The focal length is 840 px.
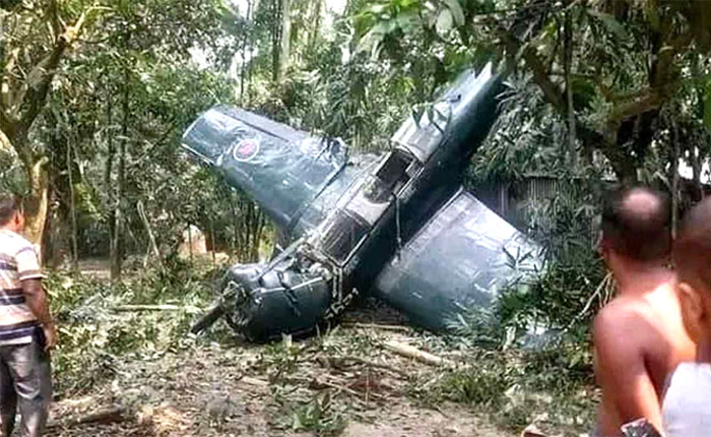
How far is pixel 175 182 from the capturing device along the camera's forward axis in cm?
1452

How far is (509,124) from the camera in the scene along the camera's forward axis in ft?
20.1

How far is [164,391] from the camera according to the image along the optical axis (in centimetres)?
597

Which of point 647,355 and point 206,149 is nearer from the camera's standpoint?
point 647,355

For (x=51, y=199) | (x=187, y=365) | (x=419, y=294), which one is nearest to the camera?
(x=187, y=365)

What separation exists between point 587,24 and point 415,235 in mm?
5158

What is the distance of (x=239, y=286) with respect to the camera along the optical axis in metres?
7.70

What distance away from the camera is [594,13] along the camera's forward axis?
2938mm

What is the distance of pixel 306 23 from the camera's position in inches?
597

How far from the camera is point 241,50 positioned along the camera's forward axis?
544 inches

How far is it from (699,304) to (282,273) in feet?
21.2

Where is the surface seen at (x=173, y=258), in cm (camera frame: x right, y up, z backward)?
(-283, -62, -1297)

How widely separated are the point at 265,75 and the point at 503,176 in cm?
810

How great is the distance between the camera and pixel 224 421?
5.27 meters

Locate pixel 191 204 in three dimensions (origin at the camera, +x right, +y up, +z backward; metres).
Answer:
(-2.85, 0.24, -14.54)

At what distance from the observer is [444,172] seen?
26.9ft

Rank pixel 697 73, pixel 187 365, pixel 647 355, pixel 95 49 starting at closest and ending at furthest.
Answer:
pixel 647 355 < pixel 697 73 < pixel 187 365 < pixel 95 49

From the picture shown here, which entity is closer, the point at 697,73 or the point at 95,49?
the point at 697,73

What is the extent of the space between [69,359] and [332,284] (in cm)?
265

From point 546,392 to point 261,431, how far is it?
1.94m

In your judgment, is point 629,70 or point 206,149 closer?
point 629,70

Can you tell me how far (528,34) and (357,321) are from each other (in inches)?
229

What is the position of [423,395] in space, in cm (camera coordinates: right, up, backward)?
(48, -126, -596)
